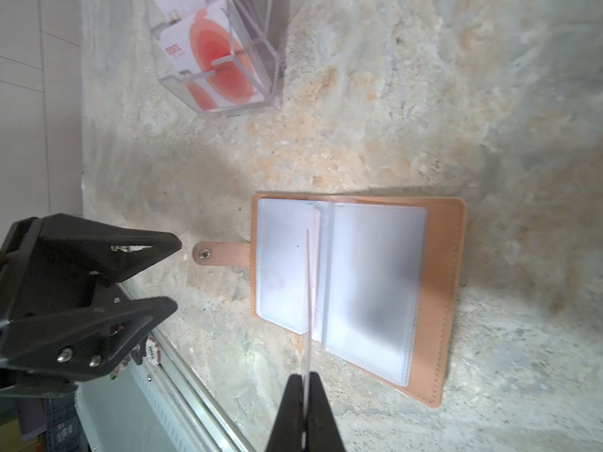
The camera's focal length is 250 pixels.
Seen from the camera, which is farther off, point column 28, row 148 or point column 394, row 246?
point column 28, row 148

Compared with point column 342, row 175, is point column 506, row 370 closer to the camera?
yes

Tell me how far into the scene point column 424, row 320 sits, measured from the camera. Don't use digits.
fifteen centimetres

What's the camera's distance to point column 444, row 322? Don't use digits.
fourteen centimetres

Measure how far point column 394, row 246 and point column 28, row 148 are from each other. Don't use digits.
seventy-four centimetres

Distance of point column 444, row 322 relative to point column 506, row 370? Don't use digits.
three centimetres

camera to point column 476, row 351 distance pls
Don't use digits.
thirteen centimetres

